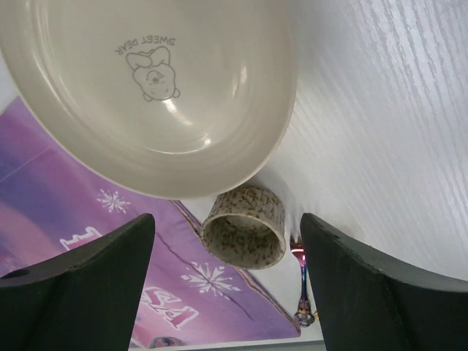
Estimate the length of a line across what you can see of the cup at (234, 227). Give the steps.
True size: about 6.8 cm
Endpoints: (202, 227), (284, 227)
Apparent size = 284 - 202 = 82 px
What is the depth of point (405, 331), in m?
0.06
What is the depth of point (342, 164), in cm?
21.8
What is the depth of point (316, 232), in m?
0.12
